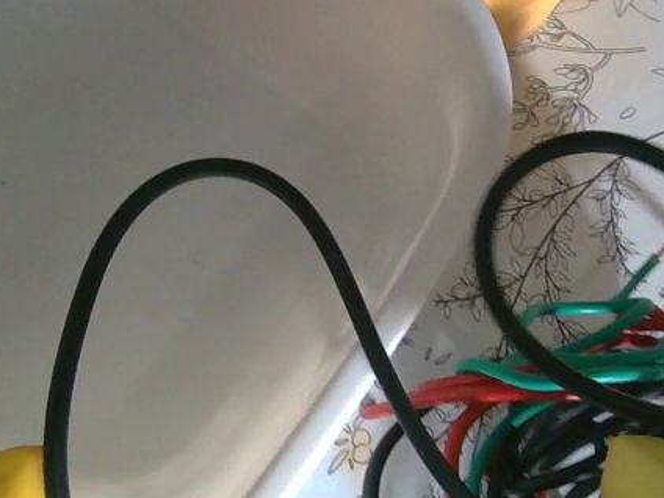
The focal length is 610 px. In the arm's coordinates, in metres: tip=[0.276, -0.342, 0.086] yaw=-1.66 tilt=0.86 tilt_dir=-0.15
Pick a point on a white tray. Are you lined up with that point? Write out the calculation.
White tray: pixel (38, 38)
Where the gripper would land if lowered vertically: (311, 487)
Error right in the image: about -0.087 m
Error up in the image: about 0.132 m
Image right, in the arm's axes = (cos(yaw), sin(yaw)) = (cos(-1.66), sin(-1.66)) = (-0.089, -0.996)
Image up, in the arm's axes = (-sin(yaw), cos(yaw)) = (0.996, -0.089)
Move = error right * image right + error up * image up = -0.087 * (-0.089, -0.996) + 0.132 * (0.996, -0.089) = (0.139, 0.075) m
Target = tip + move = (0.276, -0.342) + (0.139, 0.075) = (0.415, -0.267) m
Length of the move = sqrt(0.139^2 + 0.075^2) = 0.158 m
Lined up (within 0.02 m)? 0.158 >= 0.02, so no
